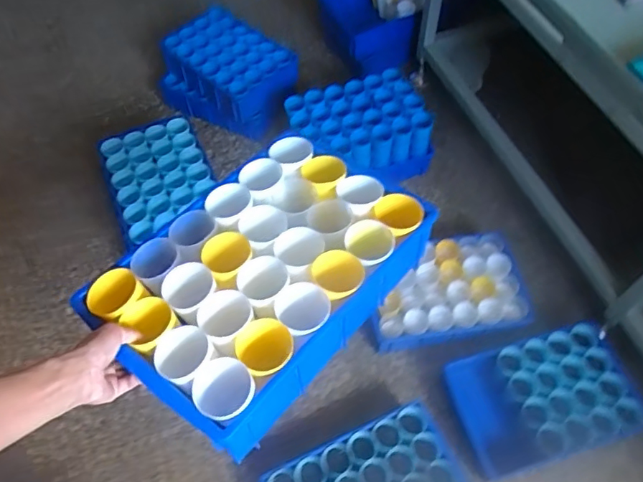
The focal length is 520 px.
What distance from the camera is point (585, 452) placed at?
1.128 m

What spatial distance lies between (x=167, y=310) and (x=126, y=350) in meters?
0.062

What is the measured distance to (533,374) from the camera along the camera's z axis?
1.213 metres

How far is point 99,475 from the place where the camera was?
1196mm

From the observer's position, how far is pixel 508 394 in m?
1.201

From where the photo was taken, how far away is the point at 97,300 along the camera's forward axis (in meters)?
0.620

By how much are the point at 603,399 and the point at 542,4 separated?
87.7 centimetres

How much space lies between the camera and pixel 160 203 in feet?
4.475

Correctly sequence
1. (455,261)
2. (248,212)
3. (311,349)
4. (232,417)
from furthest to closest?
(455,261) → (248,212) → (311,349) → (232,417)

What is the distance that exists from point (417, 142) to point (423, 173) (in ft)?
0.426

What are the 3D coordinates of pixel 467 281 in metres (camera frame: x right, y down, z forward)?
(0.373, 0.104, 1.337)

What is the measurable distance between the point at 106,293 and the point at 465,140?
1388mm

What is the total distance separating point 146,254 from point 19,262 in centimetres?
101.2

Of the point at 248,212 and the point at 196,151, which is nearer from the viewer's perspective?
the point at 248,212

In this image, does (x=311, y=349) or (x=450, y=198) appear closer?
(x=311, y=349)

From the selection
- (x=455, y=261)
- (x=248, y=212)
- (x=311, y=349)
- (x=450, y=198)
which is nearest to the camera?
(x=311, y=349)

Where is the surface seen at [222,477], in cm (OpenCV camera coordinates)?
(-22.4, 53.8, 119.0)

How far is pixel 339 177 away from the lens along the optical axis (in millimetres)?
718

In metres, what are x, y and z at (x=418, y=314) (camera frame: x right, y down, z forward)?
(0.240, 0.182, 1.292)

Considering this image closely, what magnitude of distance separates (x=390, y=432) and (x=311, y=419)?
20.9cm

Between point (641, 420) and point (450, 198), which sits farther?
point (450, 198)

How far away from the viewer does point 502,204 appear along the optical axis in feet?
5.251

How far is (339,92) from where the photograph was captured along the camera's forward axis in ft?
4.903
